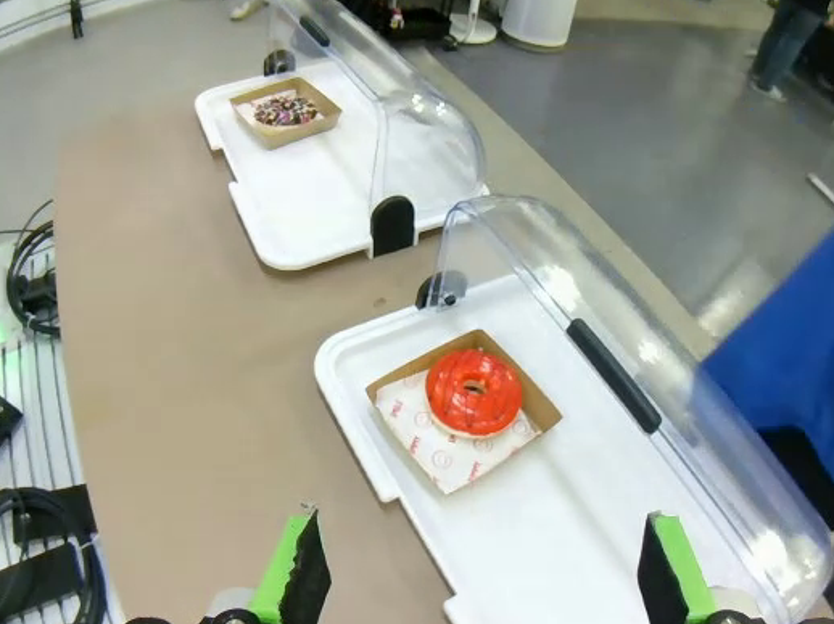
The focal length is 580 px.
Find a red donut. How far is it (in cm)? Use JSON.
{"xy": [475, 396], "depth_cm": 53.9}
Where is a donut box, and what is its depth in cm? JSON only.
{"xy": [454, 460], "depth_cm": 53.0}
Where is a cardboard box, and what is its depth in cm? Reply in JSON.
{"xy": [274, 137], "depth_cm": 74.8}
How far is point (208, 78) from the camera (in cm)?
241.5
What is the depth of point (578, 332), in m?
0.39
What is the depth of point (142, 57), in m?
2.50
